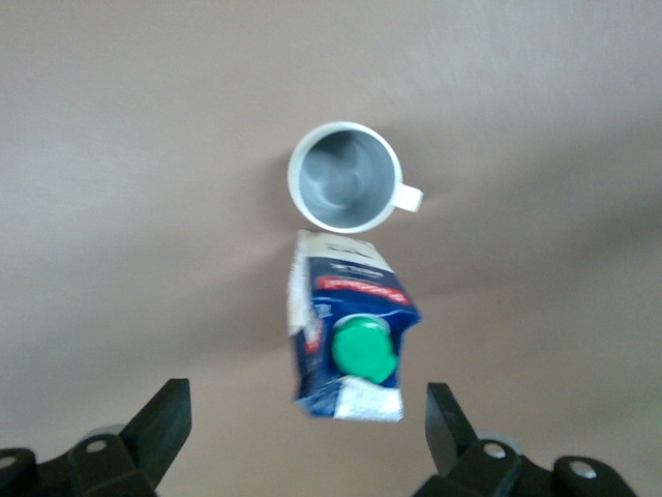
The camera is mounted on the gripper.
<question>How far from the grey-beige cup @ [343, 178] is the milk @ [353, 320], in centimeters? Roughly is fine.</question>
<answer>The distance is about 20 centimeters.</answer>
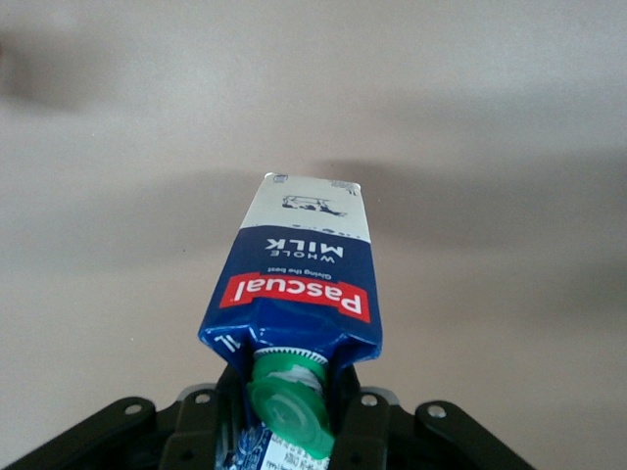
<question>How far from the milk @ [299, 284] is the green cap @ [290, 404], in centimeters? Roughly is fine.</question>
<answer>The distance is about 4 centimeters.</answer>
